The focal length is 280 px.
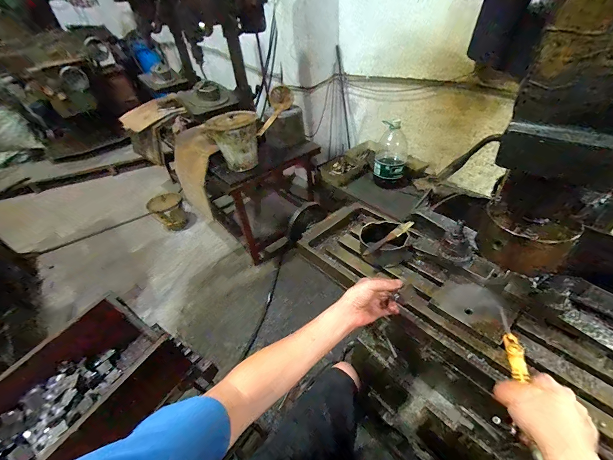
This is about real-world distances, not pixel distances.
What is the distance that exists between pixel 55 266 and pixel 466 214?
266.1cm

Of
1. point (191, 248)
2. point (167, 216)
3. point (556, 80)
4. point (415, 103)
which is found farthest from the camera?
point (167, 216)

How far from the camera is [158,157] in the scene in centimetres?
229.9

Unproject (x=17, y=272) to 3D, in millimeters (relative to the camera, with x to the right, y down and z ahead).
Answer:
(-1864, 276, 1822)

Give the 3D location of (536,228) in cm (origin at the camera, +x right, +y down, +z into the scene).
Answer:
(33.5, -0.2, 41.2)

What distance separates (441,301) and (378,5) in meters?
1.872

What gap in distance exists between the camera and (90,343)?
666mm

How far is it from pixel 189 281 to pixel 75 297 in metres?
0.906

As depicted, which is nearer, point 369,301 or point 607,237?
point 369,301

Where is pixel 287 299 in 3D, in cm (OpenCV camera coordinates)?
(-11.5, 40.9, 167.0)

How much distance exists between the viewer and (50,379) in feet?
1.976

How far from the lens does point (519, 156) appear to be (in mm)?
400

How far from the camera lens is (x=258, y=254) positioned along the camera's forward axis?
6.325 feet

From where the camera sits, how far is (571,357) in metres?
0.470

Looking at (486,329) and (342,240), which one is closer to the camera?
(486,329)

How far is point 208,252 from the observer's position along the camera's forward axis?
1.998 m

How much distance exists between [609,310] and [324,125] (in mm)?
2051

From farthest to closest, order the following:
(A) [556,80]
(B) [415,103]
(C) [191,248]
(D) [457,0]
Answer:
(C) [191,248] → (B) [415,103] → (D) [457,0] → (A) [556,80]

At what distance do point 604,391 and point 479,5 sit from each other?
58.62 inches

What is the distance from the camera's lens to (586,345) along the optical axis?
47.5 centimetres

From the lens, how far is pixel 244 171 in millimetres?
1529

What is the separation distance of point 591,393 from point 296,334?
0.455 m

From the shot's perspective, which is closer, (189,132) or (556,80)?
(556,80)
